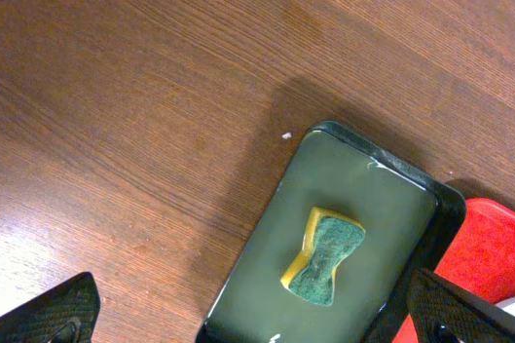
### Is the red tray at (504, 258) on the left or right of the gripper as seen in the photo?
right

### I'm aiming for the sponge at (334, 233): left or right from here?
right

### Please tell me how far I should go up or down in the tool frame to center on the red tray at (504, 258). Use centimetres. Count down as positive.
17.8

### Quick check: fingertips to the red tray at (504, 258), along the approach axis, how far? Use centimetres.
21.9

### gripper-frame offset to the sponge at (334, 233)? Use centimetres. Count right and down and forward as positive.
(8.0, 12.3, 19.4)

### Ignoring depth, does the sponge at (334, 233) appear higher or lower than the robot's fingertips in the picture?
higher

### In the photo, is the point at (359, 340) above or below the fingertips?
below

